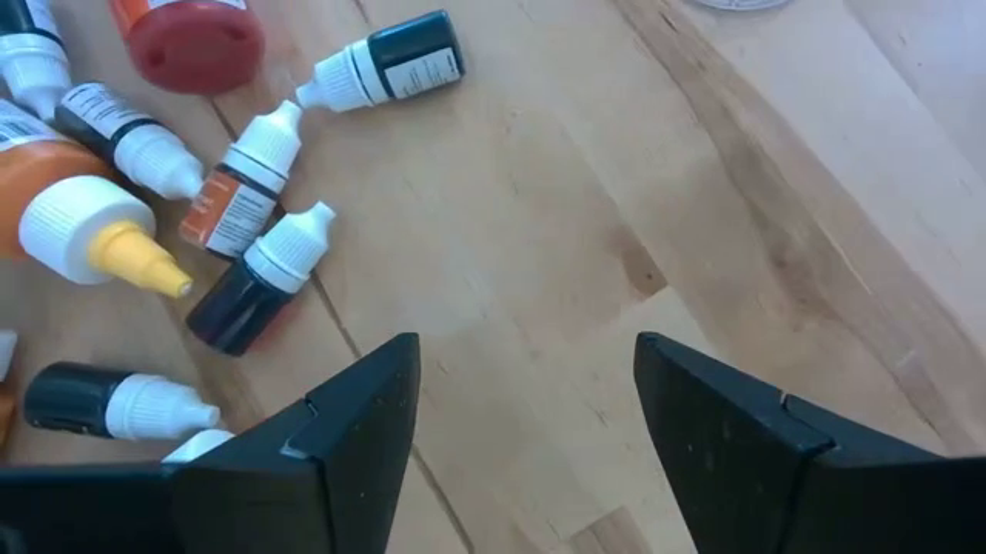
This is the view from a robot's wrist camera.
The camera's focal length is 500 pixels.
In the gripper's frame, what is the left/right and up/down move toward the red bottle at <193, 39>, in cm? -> left 9.1 centimeters; up 6.9 centimeters
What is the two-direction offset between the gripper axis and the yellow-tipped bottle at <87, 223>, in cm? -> left 11.6 centimeters; up 2.3 centimeters
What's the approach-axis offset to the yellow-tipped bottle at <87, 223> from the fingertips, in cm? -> 2.9 centimeters
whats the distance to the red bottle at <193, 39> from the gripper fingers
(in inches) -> 4.9 inches
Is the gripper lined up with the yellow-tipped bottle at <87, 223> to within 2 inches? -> no
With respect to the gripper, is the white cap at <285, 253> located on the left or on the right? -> left
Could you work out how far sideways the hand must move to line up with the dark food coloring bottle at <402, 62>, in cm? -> left 3.5 centimeters
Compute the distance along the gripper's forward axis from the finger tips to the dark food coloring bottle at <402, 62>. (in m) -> 0.052 meters
